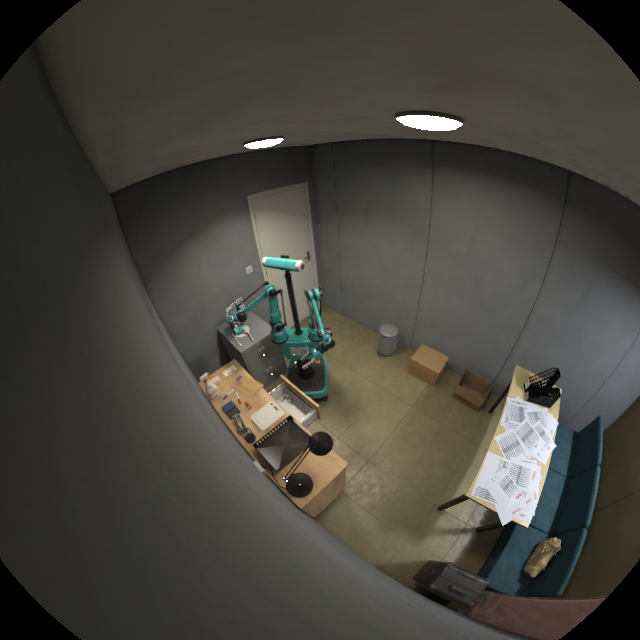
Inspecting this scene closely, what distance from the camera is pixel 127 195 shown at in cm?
142.6

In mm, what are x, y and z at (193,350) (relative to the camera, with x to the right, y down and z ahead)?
(-1509, 364, 2587)

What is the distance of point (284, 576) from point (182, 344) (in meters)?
2.806

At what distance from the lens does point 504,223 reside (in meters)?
1.505

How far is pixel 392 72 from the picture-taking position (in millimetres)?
284

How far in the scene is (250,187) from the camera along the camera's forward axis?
2287 millimetres

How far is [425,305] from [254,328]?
1.970m

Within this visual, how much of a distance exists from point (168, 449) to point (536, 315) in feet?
8.548

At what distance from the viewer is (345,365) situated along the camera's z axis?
301.9cm

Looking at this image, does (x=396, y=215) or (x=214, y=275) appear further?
(x=214, y=275)

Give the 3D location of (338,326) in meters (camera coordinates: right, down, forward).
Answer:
(0.280, 0.098, 3.633)

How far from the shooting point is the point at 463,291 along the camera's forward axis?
7.033 ft

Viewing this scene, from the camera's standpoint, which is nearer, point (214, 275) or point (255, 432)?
point (255, 432)

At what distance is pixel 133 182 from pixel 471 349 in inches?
148.07

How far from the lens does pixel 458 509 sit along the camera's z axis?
1.445 m

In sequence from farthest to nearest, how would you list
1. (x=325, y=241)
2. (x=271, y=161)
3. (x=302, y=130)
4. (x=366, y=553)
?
(x=325, y=241)
(x=271, y=161)
(x=366, y=553)
(x=302, y=130)

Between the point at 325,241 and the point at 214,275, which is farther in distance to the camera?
the point at 325,241

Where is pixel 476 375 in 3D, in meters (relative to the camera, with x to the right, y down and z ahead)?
(1.822, 0.646, 2.343)

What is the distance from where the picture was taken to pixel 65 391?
59 mm

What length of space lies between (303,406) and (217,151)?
217.3 cm

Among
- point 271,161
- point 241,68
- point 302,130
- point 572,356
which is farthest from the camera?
point 271,161

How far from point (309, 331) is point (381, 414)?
1.215m

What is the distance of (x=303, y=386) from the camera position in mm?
2528
